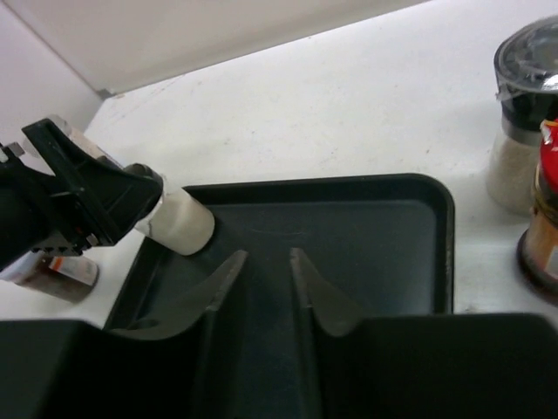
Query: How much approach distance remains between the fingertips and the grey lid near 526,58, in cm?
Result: 10.7 centimetres
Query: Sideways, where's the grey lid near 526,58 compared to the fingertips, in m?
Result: Right by 0.145 metres
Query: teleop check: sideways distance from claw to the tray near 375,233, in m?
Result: Right by 0.094 metres
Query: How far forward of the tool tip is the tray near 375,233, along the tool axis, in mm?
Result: 109 millimetres
